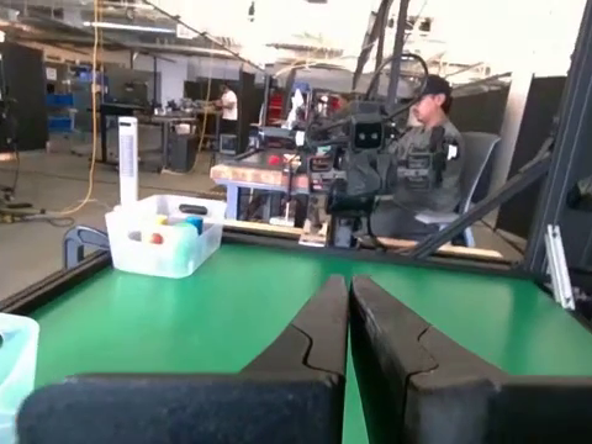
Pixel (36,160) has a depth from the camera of five hundred twenty-five centimetres.
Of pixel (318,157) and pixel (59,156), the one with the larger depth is pixel (59,156).
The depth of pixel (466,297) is sixty-two centimetres.
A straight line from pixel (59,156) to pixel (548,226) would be six hundred one centimetres long.
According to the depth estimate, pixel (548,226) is sixty-nine centimetres from the camera.
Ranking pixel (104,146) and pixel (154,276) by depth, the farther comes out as pixel (104,146).
